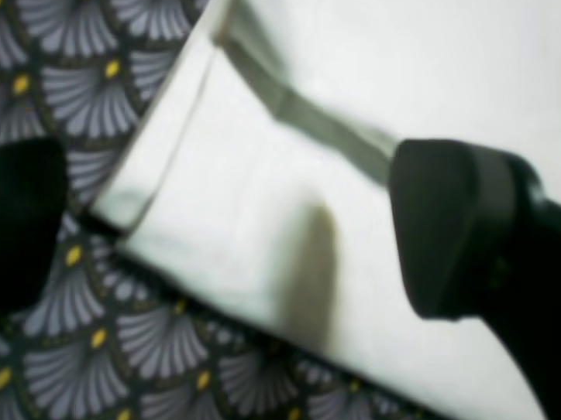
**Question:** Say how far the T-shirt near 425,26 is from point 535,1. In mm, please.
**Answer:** 79

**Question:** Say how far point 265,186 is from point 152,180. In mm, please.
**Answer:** 43

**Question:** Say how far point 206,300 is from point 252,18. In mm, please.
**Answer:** 106

